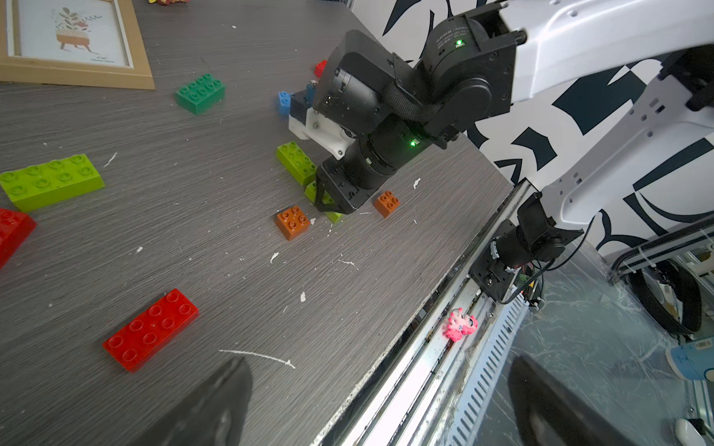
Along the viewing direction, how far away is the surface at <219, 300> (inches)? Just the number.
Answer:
12.2
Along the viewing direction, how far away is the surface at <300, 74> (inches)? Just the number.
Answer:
22.0
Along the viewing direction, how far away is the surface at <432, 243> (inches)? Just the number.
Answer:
18.5
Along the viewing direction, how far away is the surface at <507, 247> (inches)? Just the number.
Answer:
18.8
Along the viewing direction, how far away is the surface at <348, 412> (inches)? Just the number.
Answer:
11.9
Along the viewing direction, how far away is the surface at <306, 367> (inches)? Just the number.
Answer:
12.1
